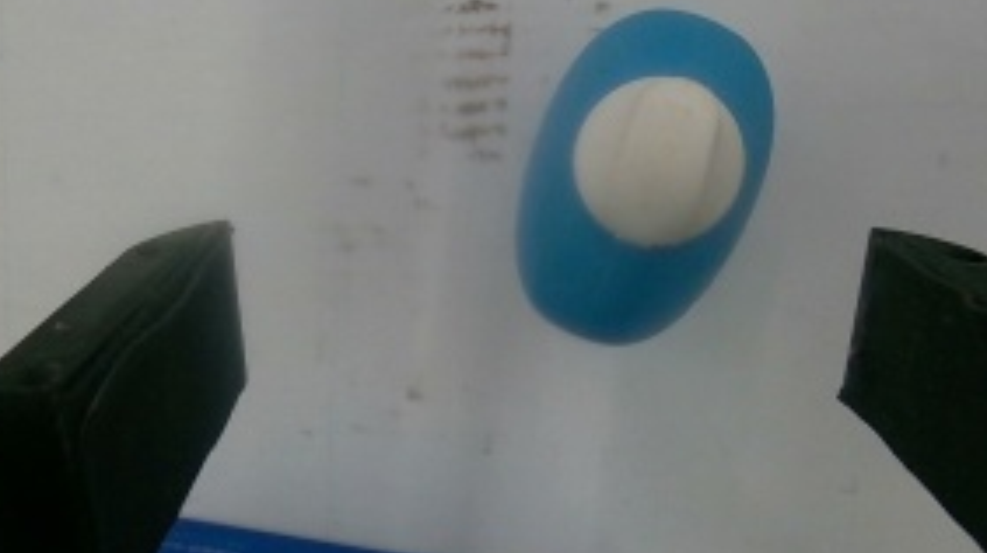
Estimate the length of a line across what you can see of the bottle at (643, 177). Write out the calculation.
True span ≈ 4.9 cm
Edge pixels: (541, 126), (742, 226)
Span in the image = √((742 - 541)² + (226 - 126)²) = 225 px
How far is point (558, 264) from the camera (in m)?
0.179
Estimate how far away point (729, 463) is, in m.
0.337
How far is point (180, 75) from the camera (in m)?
0.366
